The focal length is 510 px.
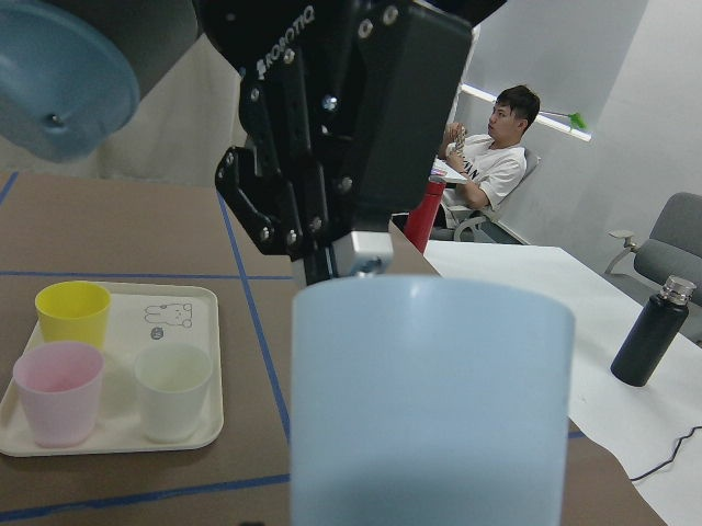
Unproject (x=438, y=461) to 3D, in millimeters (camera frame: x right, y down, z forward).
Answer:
(19, 44, 111)

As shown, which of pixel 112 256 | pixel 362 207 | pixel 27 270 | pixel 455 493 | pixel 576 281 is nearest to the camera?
pixel 455 493

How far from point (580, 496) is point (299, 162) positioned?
0.58 m

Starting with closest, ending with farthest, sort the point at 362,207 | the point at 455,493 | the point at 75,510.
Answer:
1. the point at 455,493
2. the point at 362,207
3. the point at 75,510

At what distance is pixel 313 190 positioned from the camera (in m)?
0.18

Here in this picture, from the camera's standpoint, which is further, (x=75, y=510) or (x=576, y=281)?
(x=576, y=281)

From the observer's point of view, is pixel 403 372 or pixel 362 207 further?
pixel 362 207

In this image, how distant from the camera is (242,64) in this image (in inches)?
8.29

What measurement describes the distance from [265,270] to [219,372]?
286 mm

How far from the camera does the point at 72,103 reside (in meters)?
0.23

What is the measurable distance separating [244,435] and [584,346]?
82.7 centimetres

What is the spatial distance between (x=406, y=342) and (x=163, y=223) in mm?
940

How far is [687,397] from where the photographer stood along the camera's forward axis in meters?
1.01

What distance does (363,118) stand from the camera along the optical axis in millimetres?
160

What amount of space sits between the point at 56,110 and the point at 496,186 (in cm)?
228.2

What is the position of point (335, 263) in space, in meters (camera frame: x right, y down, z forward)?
(-0.006, 0.001, 0.174)

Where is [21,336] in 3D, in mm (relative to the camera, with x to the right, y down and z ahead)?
(-408, 93, 623)

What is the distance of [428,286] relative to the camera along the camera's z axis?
0.376 ft

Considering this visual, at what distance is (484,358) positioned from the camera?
0.11 metres

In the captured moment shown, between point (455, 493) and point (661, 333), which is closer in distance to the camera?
point (455, 493)

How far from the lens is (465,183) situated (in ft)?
7.37

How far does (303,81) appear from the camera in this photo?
178 millimetres

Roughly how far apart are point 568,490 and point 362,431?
58.7cm
